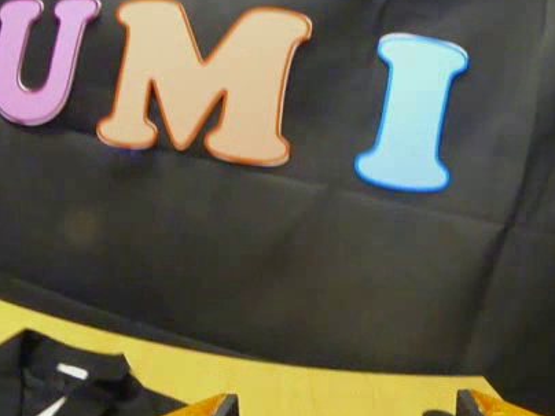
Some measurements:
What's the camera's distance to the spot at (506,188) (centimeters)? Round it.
~72 centimeters
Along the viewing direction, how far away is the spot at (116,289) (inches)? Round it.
~32 inches
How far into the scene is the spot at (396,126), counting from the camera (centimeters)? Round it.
~73 centimeters
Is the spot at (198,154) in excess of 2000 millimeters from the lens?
no
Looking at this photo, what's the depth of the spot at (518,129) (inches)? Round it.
~28 inches
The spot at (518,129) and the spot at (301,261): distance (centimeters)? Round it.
~46 centimeters
